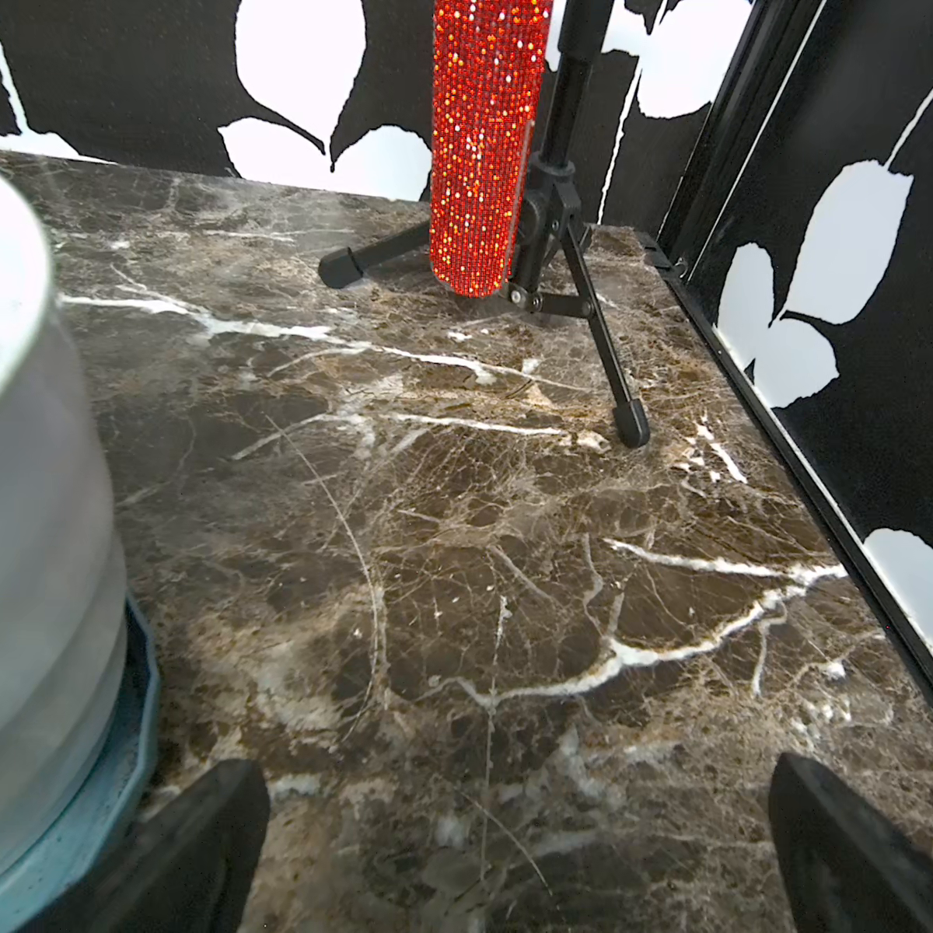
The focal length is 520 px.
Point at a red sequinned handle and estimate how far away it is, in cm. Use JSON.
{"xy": [489, 33], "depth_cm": 16.4}
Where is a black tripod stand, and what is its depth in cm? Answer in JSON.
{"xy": [551, 228], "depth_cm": 25.6}
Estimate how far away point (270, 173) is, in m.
0.370
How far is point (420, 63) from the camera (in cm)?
33.8
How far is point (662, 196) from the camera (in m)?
0.444
